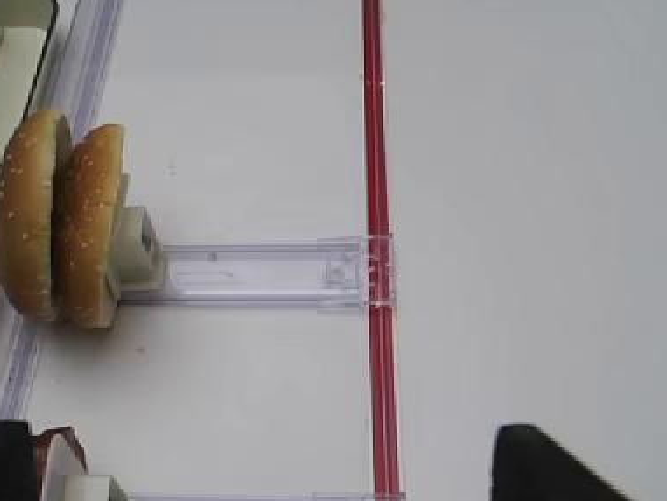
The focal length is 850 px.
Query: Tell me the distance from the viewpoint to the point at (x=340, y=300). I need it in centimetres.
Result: About 39.8 centimetres
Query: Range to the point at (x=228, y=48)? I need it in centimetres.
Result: About 50.5 centimetres
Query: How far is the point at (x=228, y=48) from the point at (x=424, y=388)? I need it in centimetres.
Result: About 24.6 centimetres
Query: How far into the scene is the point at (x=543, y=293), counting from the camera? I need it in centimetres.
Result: About 39.8 centimetres
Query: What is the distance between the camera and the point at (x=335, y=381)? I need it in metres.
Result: About 0.373 metres
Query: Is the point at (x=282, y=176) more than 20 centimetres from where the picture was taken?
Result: Yes
